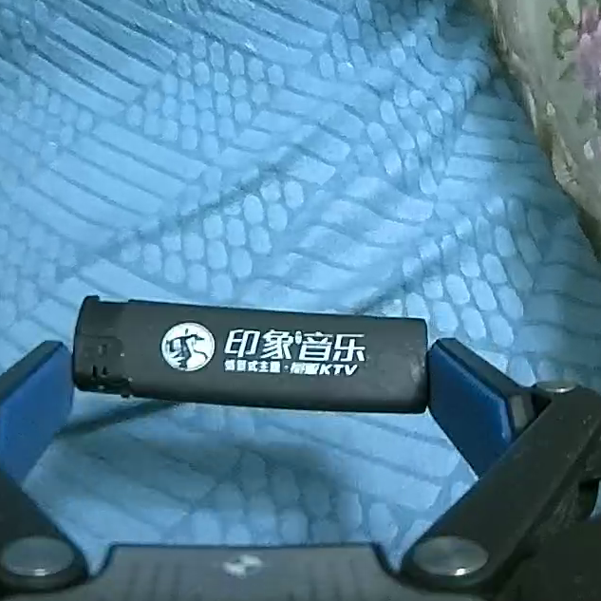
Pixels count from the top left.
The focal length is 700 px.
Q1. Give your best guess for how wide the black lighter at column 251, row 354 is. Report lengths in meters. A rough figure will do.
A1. 0.02 meters

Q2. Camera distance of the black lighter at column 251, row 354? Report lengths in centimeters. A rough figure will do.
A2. 13 centimeters

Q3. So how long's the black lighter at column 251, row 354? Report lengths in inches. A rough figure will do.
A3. 3 inches

